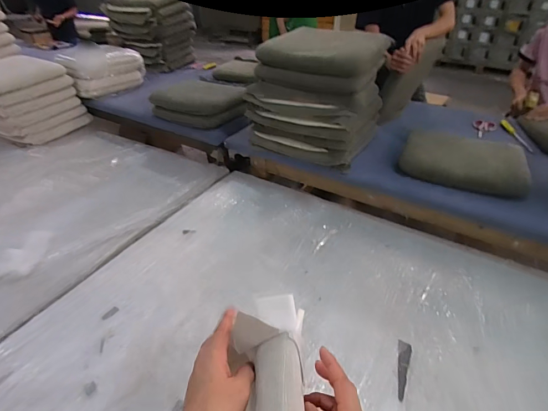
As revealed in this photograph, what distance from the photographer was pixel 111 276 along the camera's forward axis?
1108mm

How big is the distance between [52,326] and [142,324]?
262 millimetres

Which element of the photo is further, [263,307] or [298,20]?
[298,20]

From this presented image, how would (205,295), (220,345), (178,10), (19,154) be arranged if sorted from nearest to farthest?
1. (220,345)
2. (205,295)
3. (19,154)
4. (178,10)

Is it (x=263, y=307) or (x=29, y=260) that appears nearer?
(x=263, y=307)

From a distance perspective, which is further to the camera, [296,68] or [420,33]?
[420,33]

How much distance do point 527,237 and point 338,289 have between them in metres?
0.651

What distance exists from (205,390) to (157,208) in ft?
3.593

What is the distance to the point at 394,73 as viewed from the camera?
1558 mm

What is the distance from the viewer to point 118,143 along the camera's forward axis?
6.148ft

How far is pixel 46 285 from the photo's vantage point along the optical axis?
1064 millimetres

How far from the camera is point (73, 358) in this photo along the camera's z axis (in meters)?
0.871

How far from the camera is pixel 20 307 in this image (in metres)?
1.004

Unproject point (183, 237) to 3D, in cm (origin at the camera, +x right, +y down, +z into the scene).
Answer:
(-33.4, 11.8, 125.4)

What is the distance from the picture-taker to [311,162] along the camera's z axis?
1.469m

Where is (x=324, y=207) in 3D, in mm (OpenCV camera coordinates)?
(201, 10, 1377)

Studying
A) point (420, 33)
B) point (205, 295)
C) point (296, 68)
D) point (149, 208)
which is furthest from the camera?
point (420, 33)

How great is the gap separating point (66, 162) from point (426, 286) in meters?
1.701

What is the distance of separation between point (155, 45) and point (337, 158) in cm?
172.5

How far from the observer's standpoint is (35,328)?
3.176 feet

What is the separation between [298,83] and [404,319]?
0.877 meters

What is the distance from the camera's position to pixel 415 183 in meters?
1.346

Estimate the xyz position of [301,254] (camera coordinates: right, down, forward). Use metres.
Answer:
(0.094, 0.168, 1.181)
